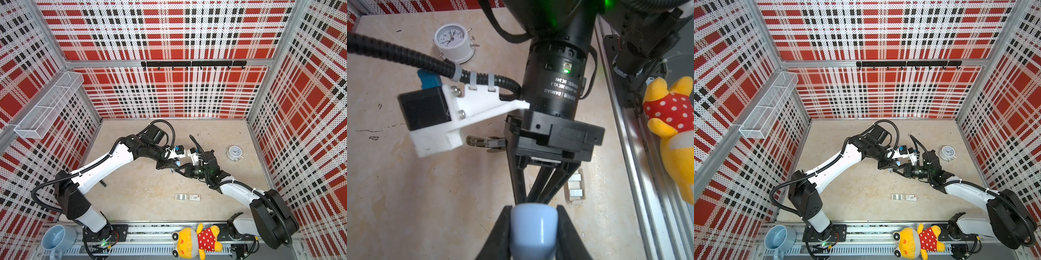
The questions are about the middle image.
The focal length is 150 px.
Weighing the black motor housing seen at (x=556, y=91) against the white alarm clock seen at (x=449, y=37) for camera distance, the nearer is the black motor housing.
The width across the white alarm clock seen at (x=449, y=37) works out to 8.0 cm.
